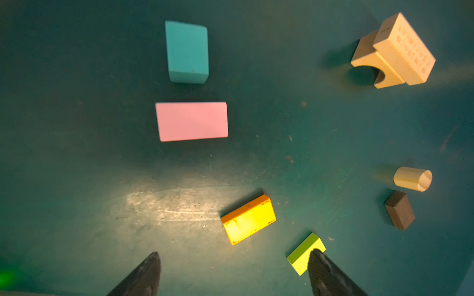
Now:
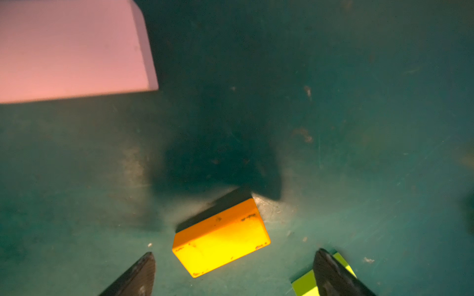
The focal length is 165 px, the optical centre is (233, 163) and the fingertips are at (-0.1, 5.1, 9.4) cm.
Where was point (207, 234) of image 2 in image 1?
[243, 214]
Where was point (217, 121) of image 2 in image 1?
[249, 151]
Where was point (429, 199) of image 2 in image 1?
[356, 196]
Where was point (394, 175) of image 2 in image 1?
[335, 181]
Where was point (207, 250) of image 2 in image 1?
[241, 225]
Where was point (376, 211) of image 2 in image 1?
[330, 204]
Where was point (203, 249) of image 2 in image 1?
[240, 223]
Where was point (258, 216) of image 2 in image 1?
[270, 203]
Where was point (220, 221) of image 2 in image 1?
[249, 206]
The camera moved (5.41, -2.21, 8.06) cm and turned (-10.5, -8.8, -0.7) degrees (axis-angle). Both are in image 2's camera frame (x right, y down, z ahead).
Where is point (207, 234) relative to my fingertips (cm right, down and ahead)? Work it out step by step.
Match in image 1: (243, 214)
Lens distortion: small
With the camera's turn undone = (243, 214) rotated by (10.5, 8.8, 0.7) degrees = (268, 183)
Disparity in x = 268 - 207 = 61 px
Pixels from centre = 268 - 233 = 35 px
Depth = (focal length * move right - pixels from centre * move ahead) / disparity = (165 * 5.41 - 35 * 8.06) / 61 = (892.65 - 282.1) / 61 = 610.55 / 61 = 10.0 cm
Right of the camera ≈ -1.5 cm
Down from the camera ≈ 4.0 cm
From the fingertips = (right, down, depth) - fingertips = (-1.5, 4.0, 10.0) - (-0.1, 5.1, 9.4) = (-1.4, -1.1, 0.6) cm
Is that point where the fingertips would close? maybe
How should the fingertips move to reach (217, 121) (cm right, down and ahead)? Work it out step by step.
Match in image 1: (249, 151)
Lens distortion: small
With the camera's turn undone = (249, 151) rotated by (10.5, 8.8, 0.7) degrees = (277, 119)
Disparity in x = 277 - 217 = 60 px
Pixels from centre = 277 - 233 = 44 px
Depth = (focal length * move right - pixels from centre * move ahead) / disparity = (165 * 5.41 - 44 * 8.06) / 60 = (892.65 - 354.64) / 60 = 538.01 / 60 = 9.0 cm
Right of the camera ≈ -0.9 cm
Down from the camera ≈ -2.1 cm
From the fingertips = (right, down, depth) - fingertips = (-0.9, -2.1, 9.0) - (-0.1, 5.1, 9.4) = (-0.8, -7.2, -0.4) cm
Is that point where the fingertips would close? no
